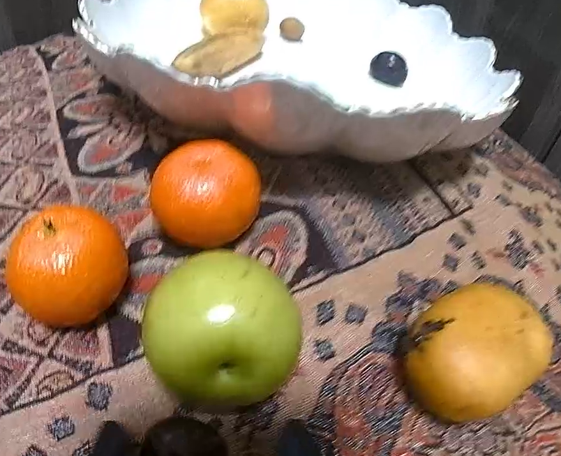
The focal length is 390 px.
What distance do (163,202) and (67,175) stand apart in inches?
3.11

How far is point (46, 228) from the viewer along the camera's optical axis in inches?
4.68

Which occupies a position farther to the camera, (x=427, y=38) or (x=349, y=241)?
(x=427, y=38)

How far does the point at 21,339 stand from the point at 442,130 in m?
0.194

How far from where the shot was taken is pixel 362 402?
130mm

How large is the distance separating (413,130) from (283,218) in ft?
0.237

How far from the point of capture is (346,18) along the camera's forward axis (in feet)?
1.073

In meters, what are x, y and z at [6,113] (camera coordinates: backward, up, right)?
(-0.226, 0.096, -0.186)

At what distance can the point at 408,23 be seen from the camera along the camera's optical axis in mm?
304

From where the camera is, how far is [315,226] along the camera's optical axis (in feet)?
0.601

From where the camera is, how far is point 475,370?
0.111 m

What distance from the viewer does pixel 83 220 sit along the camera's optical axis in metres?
0.125

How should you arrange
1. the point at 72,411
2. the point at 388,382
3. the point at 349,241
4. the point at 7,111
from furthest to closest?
the point at 7,111 → the point at 349,241 → the point at 388,382 → the point at 72,411

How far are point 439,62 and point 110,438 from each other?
1.072ft

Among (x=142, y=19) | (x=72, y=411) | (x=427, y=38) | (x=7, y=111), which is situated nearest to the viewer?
(x=72, y=411)

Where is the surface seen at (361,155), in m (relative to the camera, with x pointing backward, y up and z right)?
(-0.188, 0.036, 0.040)

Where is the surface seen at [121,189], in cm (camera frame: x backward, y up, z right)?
(-18.4, 2.1, -7.7)

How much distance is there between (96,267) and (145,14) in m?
0.236

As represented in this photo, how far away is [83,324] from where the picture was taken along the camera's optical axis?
133 millimetres

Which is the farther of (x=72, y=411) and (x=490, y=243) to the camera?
(x=490, y=243)

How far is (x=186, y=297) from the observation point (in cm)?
10.4

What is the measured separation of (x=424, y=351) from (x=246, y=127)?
0.113m

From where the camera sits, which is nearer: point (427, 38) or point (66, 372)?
point (66, 372)
